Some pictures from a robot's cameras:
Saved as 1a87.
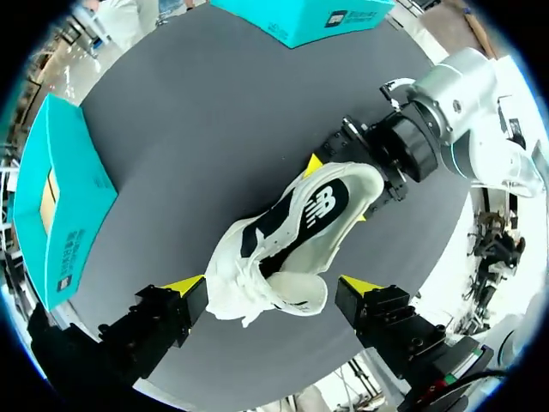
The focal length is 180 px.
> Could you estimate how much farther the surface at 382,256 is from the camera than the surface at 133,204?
70 millimetres
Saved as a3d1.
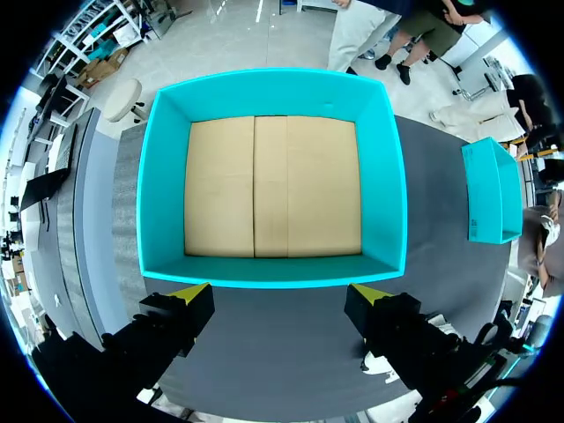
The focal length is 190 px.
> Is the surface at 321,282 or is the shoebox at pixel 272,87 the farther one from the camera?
The shoebox at pixel 272,87
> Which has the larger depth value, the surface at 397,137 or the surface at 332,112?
The surface at 332,112
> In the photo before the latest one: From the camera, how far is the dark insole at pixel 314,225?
245 millimetres
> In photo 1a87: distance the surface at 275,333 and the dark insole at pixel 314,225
231 millimetres
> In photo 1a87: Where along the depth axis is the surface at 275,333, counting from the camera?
295 millimetres
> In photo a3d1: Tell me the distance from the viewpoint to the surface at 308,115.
337 millimetres
